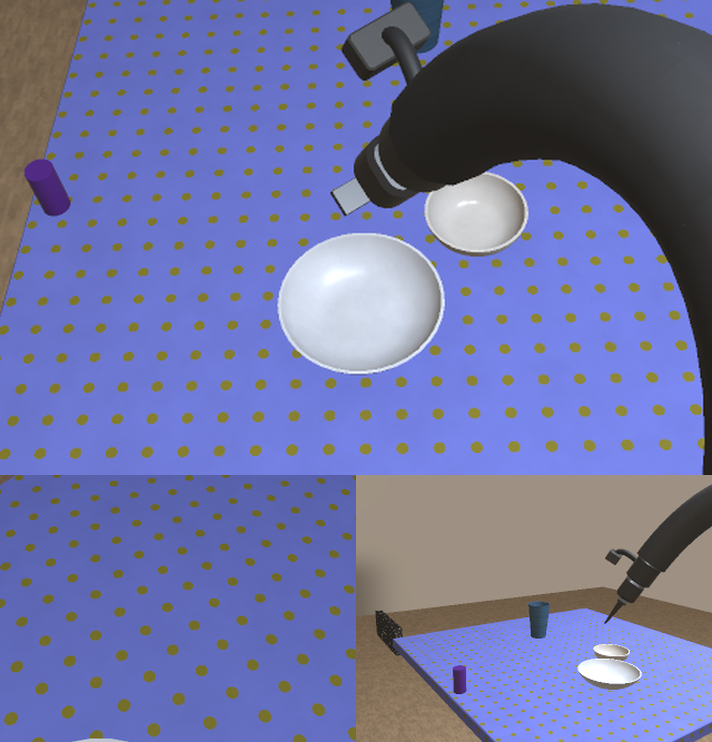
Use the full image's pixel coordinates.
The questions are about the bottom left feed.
The camera is separated from the point at 100,713 by 29.4 cm.
Taking depth into account, the point at 105,539 and the point at 182,701 are 19.6 cm apart.
Between the point at 93,488 and the point at 100,713, the distance is 27.1 cm.
Looking through the camera, the point at 93,488 is about 43.6 cm away.
